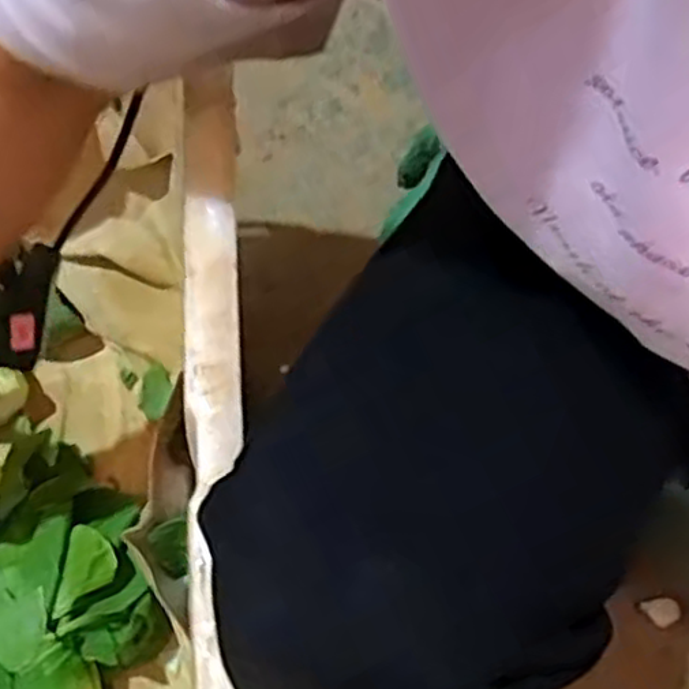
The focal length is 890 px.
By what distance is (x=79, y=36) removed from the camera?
0.31 m

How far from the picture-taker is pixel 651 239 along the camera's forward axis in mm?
270

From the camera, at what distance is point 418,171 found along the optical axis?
2.116 ft

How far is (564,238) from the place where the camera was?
31.4cm

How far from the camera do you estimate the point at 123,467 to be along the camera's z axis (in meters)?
0.68

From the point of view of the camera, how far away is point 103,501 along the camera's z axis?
0.66 meters

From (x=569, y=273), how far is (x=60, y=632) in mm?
415

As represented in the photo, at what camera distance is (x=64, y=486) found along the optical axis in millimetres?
653

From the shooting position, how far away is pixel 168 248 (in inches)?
26.67

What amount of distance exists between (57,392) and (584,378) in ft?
1.49

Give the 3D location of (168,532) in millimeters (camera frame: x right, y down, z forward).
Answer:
(-121, 129, 590)

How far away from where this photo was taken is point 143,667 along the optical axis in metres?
0.63

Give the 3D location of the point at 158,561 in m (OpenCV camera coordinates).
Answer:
(-0.128, 0.149, 0.592)

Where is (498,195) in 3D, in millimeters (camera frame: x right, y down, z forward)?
(52, -50, 325)
